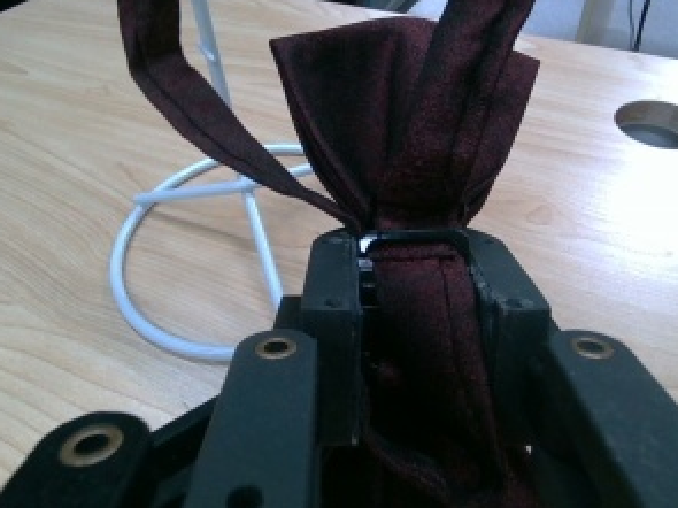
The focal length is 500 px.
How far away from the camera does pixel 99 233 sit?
0.815 ft

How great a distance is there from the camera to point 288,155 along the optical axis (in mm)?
280

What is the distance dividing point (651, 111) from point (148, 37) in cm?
28.8

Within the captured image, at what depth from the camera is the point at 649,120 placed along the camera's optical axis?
280mm

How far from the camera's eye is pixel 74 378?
194 millimetres

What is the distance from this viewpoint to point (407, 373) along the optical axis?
0.08 meters

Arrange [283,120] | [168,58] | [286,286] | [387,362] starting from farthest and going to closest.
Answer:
[283,120]
[286,286]
[168,58]
[387,362]

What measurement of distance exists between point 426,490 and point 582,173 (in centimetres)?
22.0

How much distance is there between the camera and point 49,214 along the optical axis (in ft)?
0.86

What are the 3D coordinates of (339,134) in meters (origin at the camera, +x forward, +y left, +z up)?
(0.099, 0.000, 0.024)

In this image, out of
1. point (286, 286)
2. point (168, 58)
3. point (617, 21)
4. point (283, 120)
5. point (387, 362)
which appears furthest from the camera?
point (617, 21)

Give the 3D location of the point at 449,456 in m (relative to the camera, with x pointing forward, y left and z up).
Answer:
(0.080, -0.018, -0.032)

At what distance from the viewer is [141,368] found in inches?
7.65

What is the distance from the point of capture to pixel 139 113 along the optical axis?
32.2 centimetres

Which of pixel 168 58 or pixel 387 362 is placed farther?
pixel 168 58

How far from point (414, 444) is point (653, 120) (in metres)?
0.28

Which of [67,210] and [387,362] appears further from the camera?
[67,210]

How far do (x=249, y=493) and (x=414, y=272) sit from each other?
2.02 inches

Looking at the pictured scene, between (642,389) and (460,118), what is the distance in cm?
5.4

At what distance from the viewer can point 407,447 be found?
0.08 meters

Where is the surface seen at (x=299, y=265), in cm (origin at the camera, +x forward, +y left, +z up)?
(22.0, 1.7, -0.5)

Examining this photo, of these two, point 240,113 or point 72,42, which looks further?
point 72,42
